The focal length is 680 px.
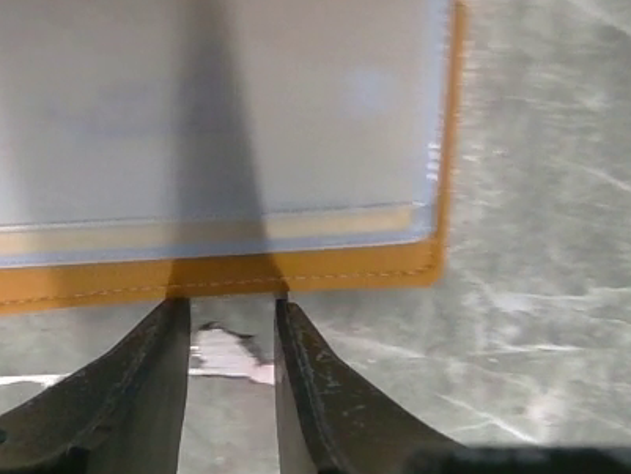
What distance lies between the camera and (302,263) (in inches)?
5.58

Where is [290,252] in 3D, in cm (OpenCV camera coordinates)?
(-0.5, 0.3, 13.9)

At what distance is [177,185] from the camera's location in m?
0.125

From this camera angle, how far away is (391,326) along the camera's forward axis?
0.520 ft

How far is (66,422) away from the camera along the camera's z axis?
78 millimetres

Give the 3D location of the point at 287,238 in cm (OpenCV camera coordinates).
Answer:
(-0.6, 0.0, 13.5)

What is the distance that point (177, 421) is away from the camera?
125 millimetres

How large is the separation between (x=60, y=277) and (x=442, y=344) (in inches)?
3.46

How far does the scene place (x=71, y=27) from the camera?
0.359ft

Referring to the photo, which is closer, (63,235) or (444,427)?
(63,235)

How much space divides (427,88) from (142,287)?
7.0 cm

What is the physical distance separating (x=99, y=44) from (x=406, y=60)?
0.174 ft

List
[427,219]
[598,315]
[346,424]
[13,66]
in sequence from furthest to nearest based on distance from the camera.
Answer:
1. [598,315]
2. [427,219]
3. [13,66]
4. [346,424]

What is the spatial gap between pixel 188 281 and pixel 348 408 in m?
0.063

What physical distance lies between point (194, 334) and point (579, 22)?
10.2 centimetres

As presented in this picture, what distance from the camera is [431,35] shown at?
0.394ft

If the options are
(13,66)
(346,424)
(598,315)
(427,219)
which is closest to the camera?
(346,424)

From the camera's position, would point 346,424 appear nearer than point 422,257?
Yes

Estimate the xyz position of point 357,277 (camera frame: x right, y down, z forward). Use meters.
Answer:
(0.009, 0.009, 0.149)

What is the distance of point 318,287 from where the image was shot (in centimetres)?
15.0

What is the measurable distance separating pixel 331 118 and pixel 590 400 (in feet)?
0.343

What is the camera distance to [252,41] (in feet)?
0.378

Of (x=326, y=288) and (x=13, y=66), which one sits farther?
(x=326, y=288)
